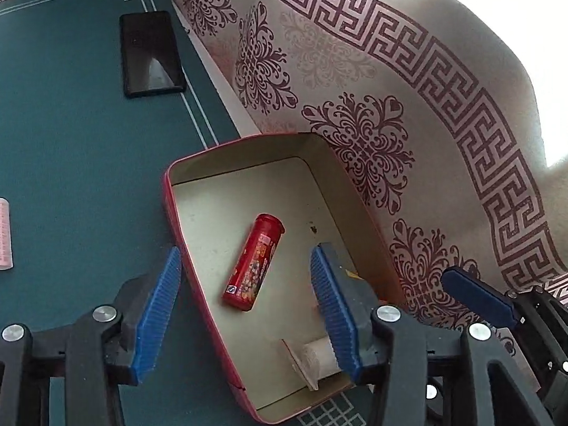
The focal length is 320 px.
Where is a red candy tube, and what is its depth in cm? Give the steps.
Pixel: (246, 278)
Endpoints: (234, 307), (273, 216)
Size in the image = √((273 - 234)² + (307 - 216)²) = 99 px
Real size ≈ 9.2 cm
Distance = focal length · real size / size in the image = 320 · 9.2 / 99 = 29.7 cm
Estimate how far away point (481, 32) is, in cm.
15.9
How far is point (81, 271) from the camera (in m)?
0.266
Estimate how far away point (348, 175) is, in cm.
31.7
